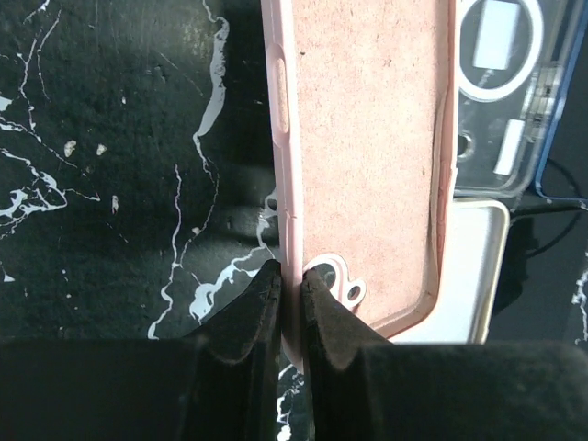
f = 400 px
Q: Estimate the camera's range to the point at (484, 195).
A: Its depth is about 22.1 cm.
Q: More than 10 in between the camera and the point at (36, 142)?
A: No.
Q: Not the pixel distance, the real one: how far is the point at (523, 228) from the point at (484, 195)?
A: They're about 3.8 cm apart.
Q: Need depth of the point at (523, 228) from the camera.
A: That's 23.4 cm.
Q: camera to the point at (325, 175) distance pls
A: The depth is 13.2 cm.
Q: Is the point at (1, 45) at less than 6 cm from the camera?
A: No.
